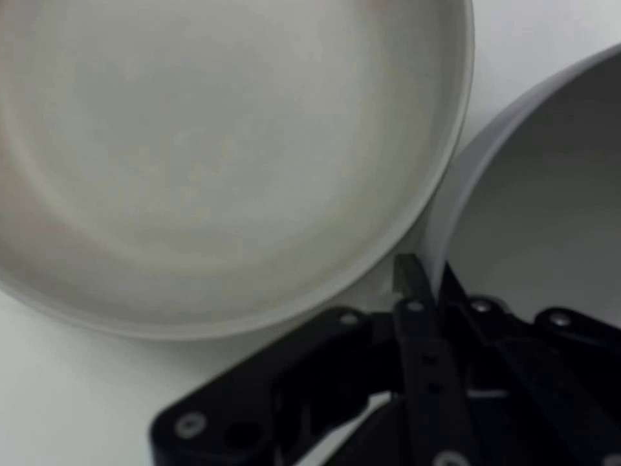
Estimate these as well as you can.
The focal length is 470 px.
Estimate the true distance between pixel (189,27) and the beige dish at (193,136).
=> ~4.9 centimeters
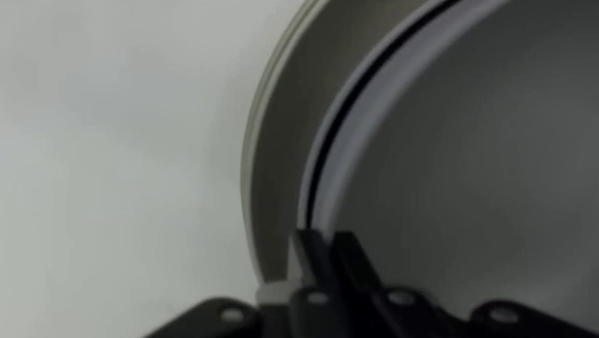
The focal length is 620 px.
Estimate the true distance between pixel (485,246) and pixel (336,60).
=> ~10.1 centimeters
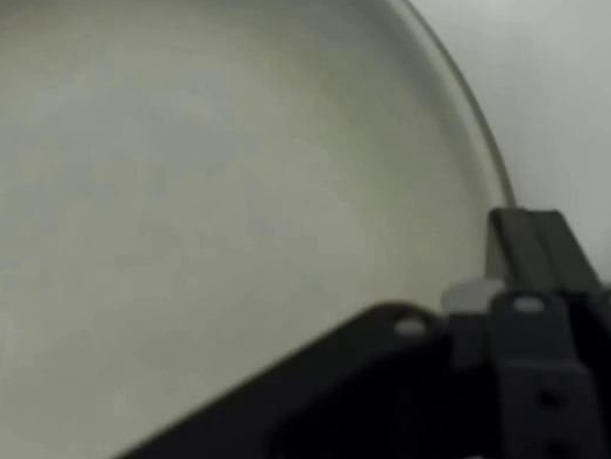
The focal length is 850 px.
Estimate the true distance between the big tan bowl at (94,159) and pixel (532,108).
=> ~12.1 centimeters
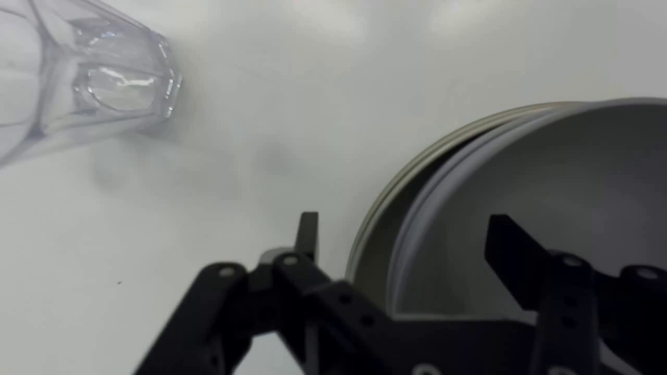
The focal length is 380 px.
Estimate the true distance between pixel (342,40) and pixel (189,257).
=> ~17.7 centimeters
